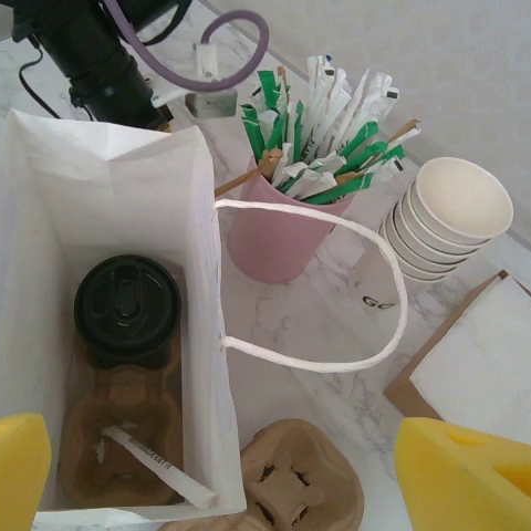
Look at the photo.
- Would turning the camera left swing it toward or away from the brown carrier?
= toward
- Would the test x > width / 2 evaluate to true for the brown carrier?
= no
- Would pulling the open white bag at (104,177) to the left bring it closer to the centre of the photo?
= no
